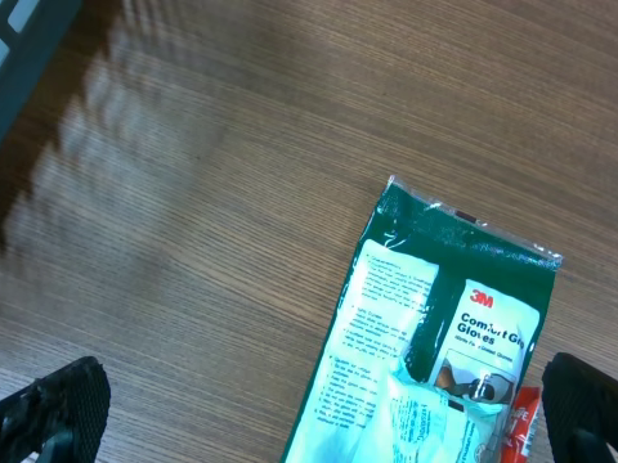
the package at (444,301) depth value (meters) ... 0.269
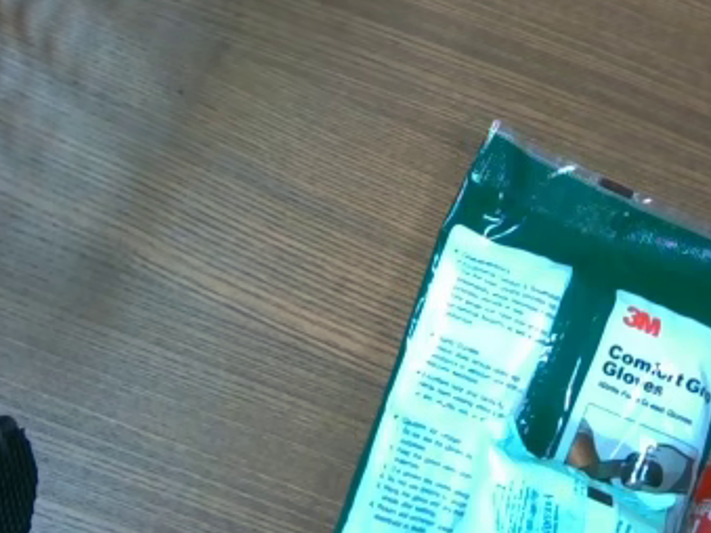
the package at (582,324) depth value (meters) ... 0.269
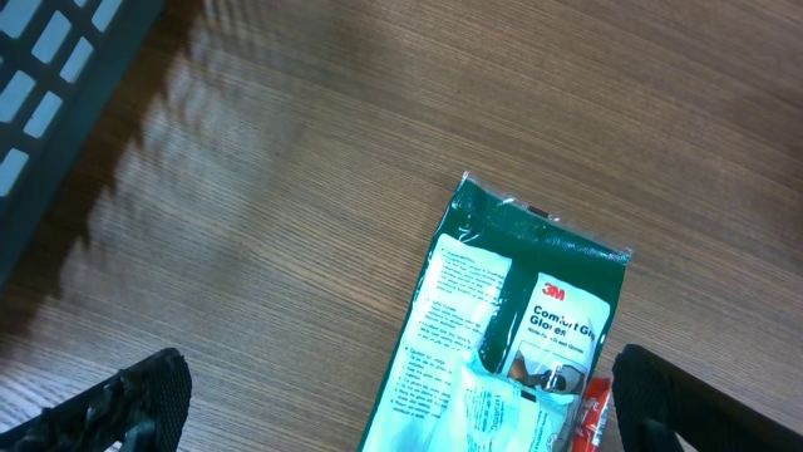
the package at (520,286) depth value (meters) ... 0.270
